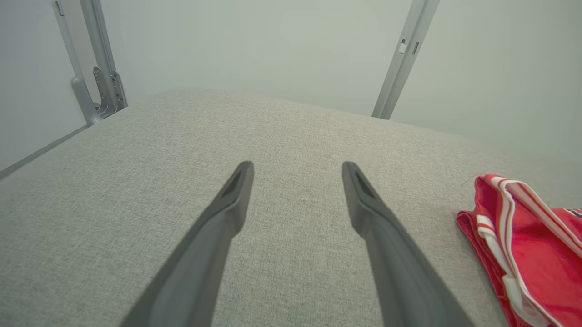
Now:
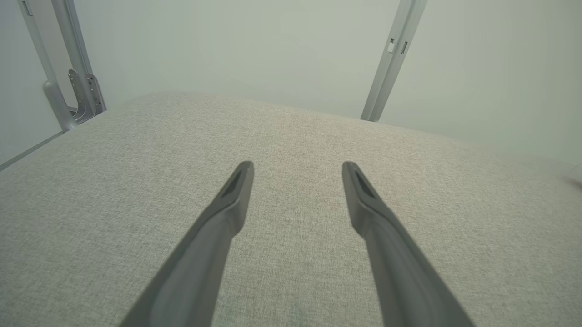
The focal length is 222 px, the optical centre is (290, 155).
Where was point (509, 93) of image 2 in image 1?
[521, 94]
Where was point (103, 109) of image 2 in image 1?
[125, 105]
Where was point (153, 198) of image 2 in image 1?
[184, 177]
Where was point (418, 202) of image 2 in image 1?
[424, 190]
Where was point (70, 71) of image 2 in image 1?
[95, 68]
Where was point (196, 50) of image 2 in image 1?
[214, 49]
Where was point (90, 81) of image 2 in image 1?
[113, 78]
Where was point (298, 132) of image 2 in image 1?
[312, 125]
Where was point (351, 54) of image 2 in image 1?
[363, 54]
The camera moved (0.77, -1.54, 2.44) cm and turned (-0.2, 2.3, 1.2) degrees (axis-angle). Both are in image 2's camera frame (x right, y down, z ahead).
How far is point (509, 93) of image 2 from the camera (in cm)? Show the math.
In image 1: (521, 94)
Lens distortion: too large to triangulate
Depth by eye ≈ 66.7 cm
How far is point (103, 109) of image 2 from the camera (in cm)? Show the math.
In image 1: (125, 105)
Lens distortion: too large to triangulate
Depth by eye ≈ 84.3 cm
